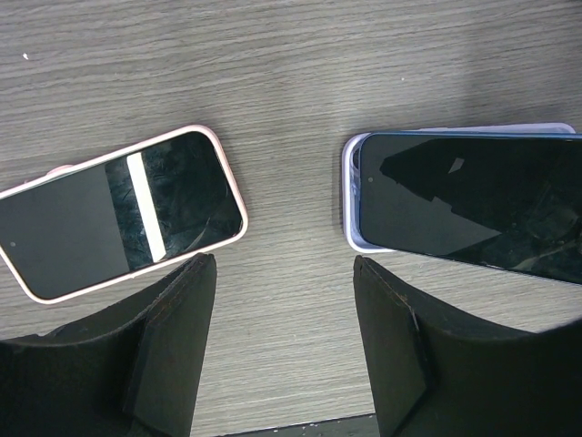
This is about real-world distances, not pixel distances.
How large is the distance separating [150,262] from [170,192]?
0.048m

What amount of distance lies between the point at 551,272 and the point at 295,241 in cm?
14.3

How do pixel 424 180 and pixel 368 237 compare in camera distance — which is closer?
pixel 424 180

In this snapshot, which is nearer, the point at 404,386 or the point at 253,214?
the point at 404,386

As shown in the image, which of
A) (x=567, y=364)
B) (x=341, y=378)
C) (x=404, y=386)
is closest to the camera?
(x=567, y=364)

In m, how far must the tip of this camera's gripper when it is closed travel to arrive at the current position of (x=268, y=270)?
0.098

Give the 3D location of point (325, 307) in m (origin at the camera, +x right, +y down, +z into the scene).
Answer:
(0.024, 0.062, 0.256)

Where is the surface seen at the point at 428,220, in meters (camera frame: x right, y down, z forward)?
(0.079, 0.000, 0.205)

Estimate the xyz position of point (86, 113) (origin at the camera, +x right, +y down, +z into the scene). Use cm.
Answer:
(-12.1, -6.3, 20.9)

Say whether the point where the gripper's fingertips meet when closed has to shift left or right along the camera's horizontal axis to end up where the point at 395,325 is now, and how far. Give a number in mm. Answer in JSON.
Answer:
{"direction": "right", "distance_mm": 31}

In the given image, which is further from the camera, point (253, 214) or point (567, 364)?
point (253, 214)

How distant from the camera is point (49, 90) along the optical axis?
204mm

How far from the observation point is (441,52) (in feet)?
0.702

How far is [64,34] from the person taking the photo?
197 mm

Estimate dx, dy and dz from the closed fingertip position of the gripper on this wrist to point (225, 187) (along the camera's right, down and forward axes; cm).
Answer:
(-3.7, -3.8, 6.6)

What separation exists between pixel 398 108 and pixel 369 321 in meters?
0.149

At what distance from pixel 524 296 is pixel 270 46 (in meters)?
0.252

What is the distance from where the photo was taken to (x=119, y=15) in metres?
0.196

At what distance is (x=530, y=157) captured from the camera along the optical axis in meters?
0.170

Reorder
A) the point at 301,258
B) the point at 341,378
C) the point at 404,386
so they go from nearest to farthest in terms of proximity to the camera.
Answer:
the point at 404,386 < the point at 301,258 < the point at 341,378

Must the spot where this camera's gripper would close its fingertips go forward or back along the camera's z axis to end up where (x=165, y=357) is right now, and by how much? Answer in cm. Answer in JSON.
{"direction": "back", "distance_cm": 5.9}

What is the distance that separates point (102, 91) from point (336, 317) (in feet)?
0.690

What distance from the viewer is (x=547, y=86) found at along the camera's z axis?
224 mm

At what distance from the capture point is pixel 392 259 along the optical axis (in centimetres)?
25.0

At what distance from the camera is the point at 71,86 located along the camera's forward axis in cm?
20.4

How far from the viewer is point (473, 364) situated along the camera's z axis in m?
0.056

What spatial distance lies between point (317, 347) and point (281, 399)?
0.053 m
